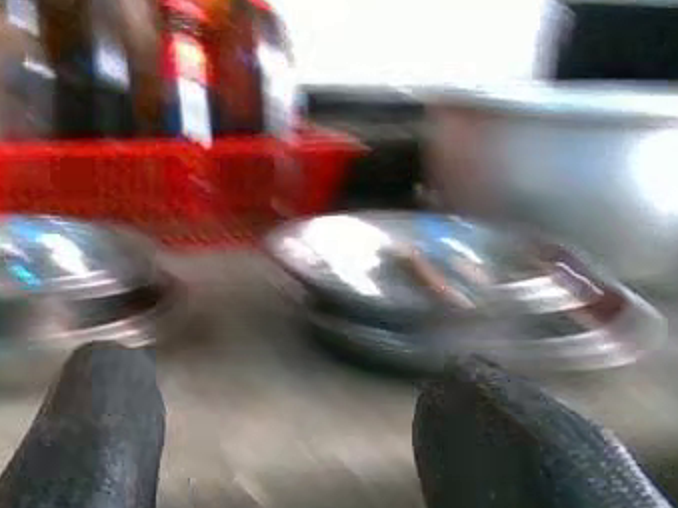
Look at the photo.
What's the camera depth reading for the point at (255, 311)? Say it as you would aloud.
forty-five centimetres
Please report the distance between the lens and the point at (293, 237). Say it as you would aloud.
forty-six centimetres
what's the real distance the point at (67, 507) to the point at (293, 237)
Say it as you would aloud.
forty centimetres
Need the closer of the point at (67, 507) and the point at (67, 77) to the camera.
the point at (67, 507)
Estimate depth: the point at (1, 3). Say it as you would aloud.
fifty-six centimetres
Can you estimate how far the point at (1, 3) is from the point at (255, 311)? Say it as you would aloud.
thirty-one centimetres
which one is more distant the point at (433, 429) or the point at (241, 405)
the point at (241, 405)
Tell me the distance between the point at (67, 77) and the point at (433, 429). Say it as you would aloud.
fifty-six centimetres
